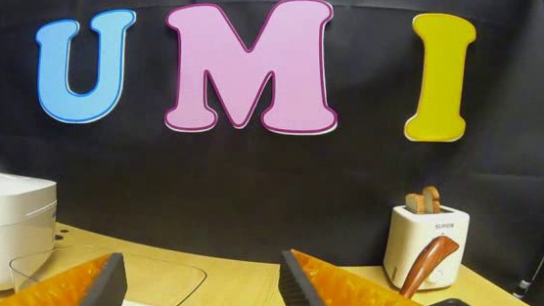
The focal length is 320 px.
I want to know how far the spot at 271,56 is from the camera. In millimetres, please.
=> about 600 millimetres
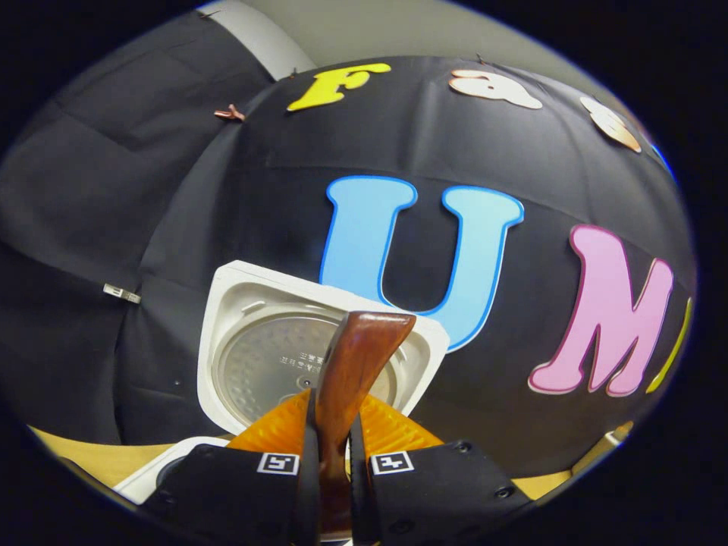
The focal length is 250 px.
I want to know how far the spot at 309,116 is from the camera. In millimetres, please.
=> about 477 millimetres
